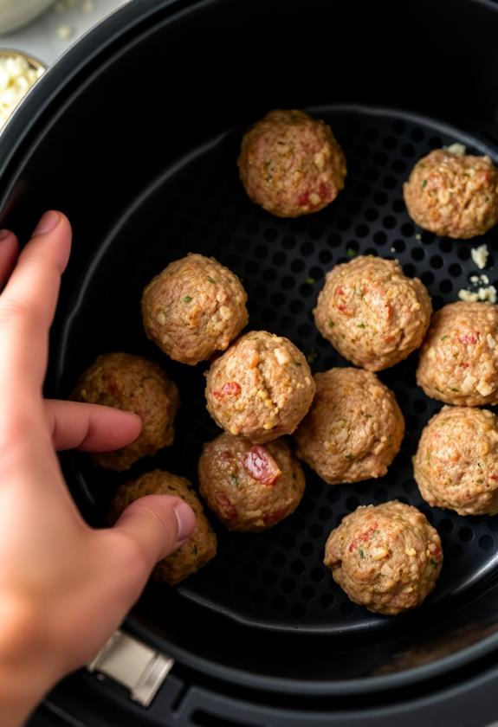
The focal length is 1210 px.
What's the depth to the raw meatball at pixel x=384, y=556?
16.7 in.

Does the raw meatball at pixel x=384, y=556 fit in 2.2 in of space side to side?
Yes.

